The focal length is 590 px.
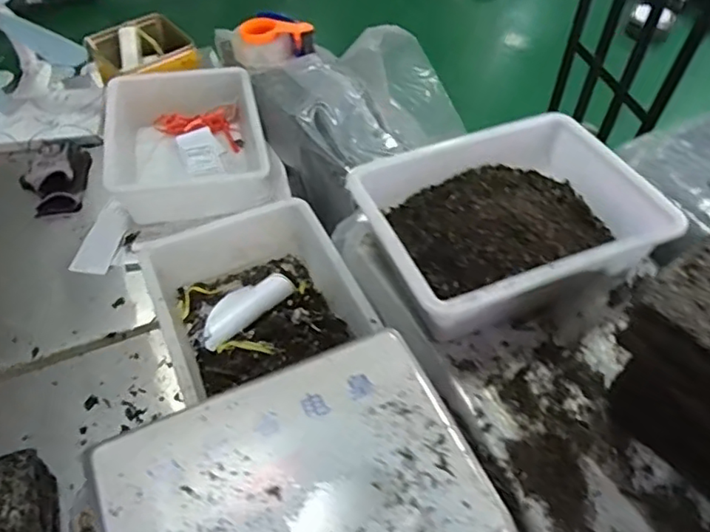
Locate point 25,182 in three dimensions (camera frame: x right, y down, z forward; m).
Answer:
(-0.639, -0.161, 1.145)

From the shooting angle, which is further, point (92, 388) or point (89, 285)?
point (89, 285)

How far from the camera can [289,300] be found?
37.33 inches

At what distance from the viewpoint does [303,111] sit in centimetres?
110.1

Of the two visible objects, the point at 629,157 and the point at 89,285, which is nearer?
the point at 629,157

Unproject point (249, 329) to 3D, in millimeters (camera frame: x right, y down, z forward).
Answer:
(-161, 98, 903)

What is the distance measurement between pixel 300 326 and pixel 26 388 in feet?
1.357

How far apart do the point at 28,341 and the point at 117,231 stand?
242 millimetres

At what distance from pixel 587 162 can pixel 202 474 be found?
667mm

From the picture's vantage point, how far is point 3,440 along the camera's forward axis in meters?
0.833

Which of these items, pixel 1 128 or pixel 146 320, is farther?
pixel 1 128

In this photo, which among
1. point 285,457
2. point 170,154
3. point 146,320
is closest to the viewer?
point 285,457

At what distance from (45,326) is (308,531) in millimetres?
654

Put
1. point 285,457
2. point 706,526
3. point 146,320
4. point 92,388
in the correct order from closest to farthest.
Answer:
1. point 285,457
2. point 706,526
3. point 92,388
4. point 146,320

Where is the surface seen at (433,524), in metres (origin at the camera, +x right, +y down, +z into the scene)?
(0.067, 0.221, 0.505)

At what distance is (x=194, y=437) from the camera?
55.2 cm

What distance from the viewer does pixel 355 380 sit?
590mm

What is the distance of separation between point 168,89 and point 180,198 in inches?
12.21

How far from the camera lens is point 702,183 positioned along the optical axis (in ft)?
2.740

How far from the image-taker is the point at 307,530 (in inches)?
19.70

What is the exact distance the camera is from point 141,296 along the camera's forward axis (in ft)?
3.209

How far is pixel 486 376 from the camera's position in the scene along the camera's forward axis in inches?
28.19

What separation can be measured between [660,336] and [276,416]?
1.231ft
